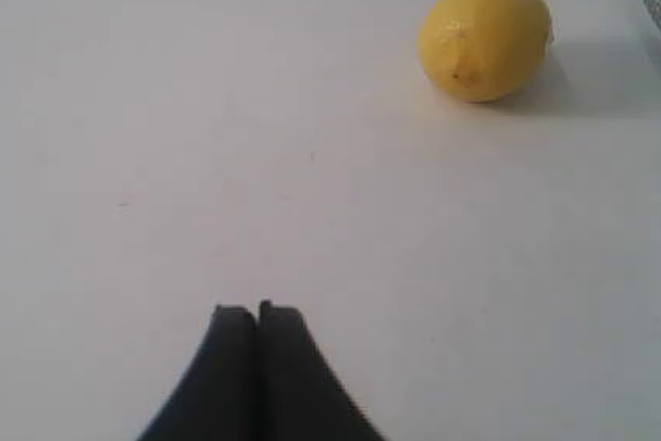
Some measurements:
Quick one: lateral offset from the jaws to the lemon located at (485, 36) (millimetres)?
right: 102 millimetres
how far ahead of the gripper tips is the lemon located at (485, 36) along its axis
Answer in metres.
0.233 metres
